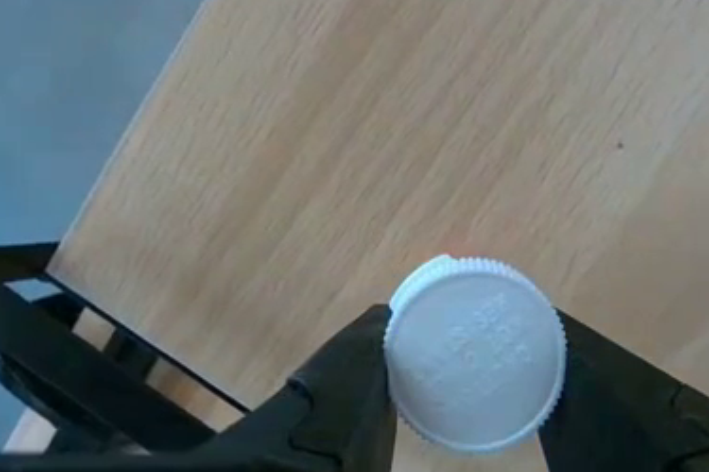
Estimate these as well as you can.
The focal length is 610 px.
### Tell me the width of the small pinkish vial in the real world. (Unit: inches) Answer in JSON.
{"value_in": 1.0}

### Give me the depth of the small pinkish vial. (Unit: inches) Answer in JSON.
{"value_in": 3.4}

